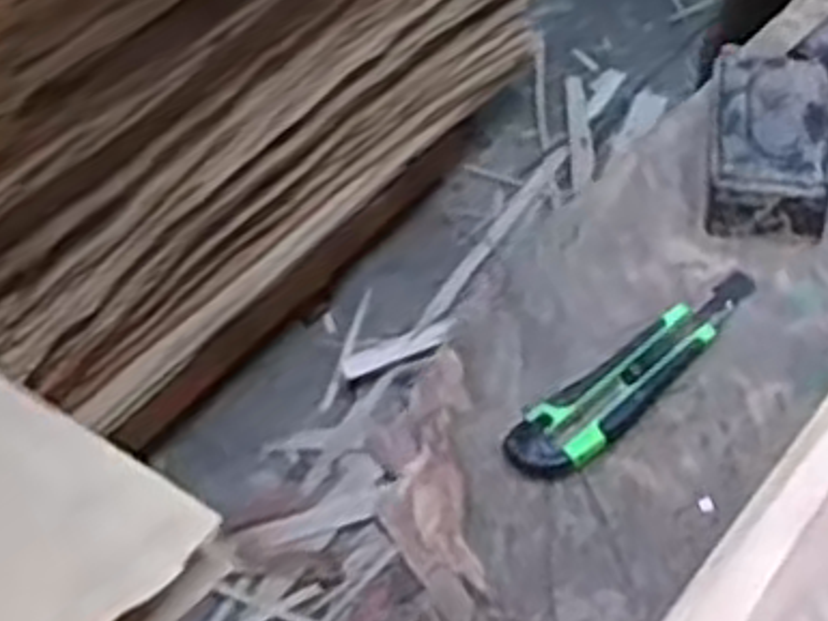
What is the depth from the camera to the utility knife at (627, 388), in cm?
75.1
